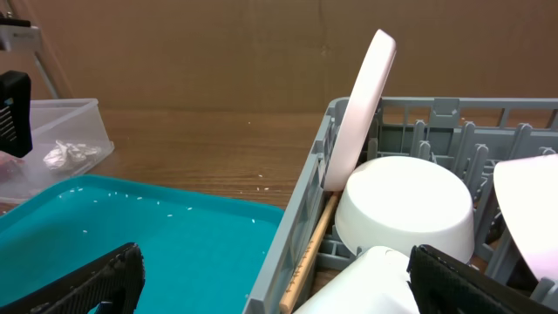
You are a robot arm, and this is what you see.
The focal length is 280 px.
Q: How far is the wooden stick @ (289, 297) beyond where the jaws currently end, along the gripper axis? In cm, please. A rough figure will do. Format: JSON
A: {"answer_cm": 5}
